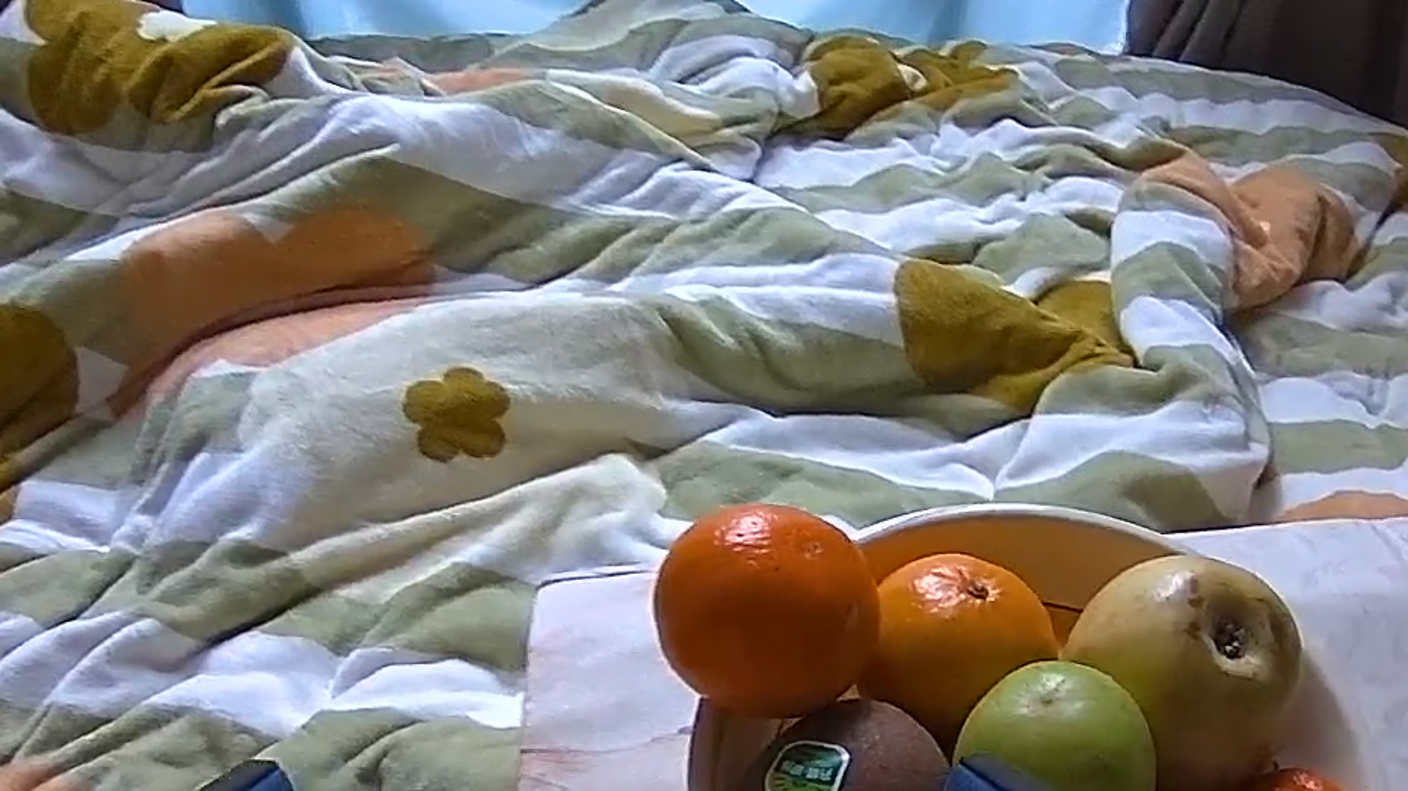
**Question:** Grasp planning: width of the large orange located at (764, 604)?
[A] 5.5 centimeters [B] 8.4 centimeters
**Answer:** A

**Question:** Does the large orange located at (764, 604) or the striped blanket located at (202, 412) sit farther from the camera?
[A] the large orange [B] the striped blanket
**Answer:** B

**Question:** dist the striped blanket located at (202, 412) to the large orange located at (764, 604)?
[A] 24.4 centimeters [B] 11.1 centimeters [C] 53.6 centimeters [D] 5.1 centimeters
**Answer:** C

